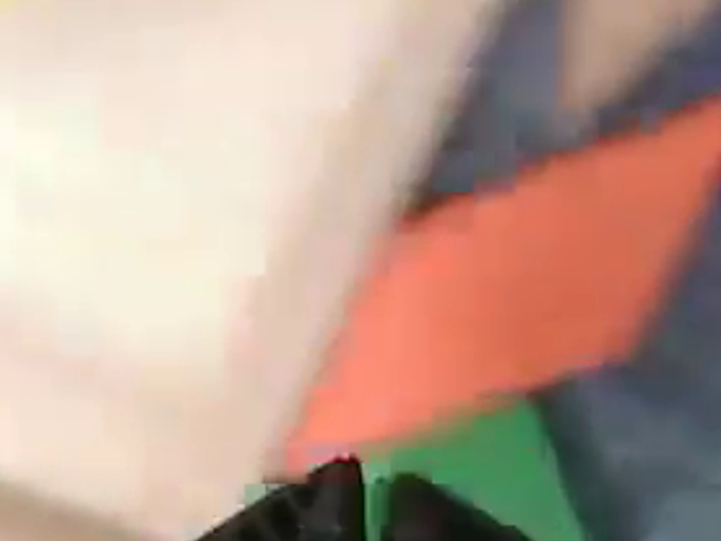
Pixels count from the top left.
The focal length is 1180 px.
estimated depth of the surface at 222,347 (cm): 15.4
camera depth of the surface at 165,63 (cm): 14.5
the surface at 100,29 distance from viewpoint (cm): 14.4
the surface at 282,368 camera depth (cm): 15.4
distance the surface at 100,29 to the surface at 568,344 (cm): 7.1
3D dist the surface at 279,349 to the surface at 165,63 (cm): 3.9
